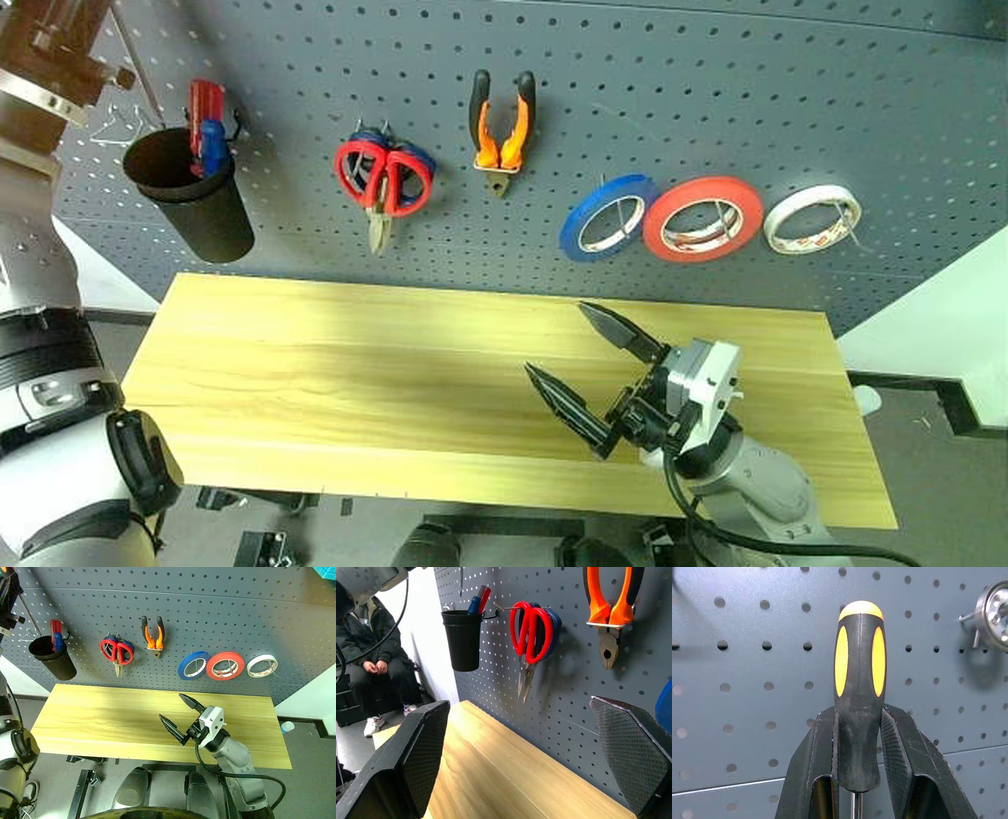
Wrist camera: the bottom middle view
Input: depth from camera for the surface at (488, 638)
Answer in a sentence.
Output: The distance between the lens and the surface at (488, 638) is 49.4 centimeters.
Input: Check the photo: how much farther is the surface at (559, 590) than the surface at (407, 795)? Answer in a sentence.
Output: The distance from the camera to the surface at (559, 590) exceeds that to the surface at (407, 795) by 23.7 centimeters.
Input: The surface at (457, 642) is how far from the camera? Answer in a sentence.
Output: Measured from the camera, the surface at (457, 642) is 42.0 centimeters away.
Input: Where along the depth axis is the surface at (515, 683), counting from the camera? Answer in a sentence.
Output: The scene depth at the surface at (515, 683) is 47.7 centimeters.
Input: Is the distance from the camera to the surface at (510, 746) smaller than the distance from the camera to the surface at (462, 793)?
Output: no
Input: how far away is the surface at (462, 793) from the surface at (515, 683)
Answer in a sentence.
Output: The distance from the surface at (515, 683) to the surface at (462, 793) is 25.2 centimeters.
